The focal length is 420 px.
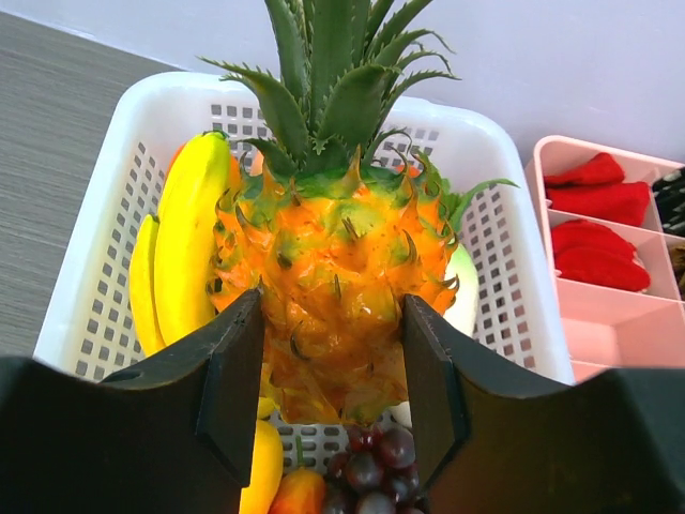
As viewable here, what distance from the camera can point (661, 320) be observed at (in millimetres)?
316

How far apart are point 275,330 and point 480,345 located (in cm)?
6.4

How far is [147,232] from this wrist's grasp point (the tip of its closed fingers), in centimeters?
13.0

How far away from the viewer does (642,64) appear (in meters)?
0.32

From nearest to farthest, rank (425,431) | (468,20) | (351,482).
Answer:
(425,431) → (351,482) → (468,20)

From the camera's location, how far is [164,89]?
266 millimetres

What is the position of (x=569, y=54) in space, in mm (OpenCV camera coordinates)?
(176, -157, 323)

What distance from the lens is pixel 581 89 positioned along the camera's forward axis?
1.130 ft

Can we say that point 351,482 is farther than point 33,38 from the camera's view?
No

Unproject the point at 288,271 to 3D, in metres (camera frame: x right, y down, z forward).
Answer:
(-0.017, 0.005, 0.127)

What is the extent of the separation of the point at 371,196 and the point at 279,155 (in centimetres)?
3.3

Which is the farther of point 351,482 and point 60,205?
point 60,205

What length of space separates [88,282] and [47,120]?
0.782ft

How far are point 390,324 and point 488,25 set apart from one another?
28.9 cm

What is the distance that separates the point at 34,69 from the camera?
1.247 ft

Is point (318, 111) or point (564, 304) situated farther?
point (564, 304)

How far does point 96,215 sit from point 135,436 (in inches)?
7.84

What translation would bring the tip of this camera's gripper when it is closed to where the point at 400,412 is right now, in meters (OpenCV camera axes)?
(0.039, 0.082, 0.117)

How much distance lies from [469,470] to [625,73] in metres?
0.37

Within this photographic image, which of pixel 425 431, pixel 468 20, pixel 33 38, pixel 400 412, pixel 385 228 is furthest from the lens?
pixel 33 38

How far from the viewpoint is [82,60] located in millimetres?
394

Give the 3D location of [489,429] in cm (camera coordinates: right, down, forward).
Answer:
(2.2, 2.7, 6.4)

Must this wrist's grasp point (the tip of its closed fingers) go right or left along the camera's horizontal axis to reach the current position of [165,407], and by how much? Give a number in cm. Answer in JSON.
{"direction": "left", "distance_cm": 2.4}

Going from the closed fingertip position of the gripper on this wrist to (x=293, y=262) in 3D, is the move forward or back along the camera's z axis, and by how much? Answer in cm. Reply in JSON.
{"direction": "back", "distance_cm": 2.3}

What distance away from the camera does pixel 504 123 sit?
39.0cm

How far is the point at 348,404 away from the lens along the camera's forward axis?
140 mm

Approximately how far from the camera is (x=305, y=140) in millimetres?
134
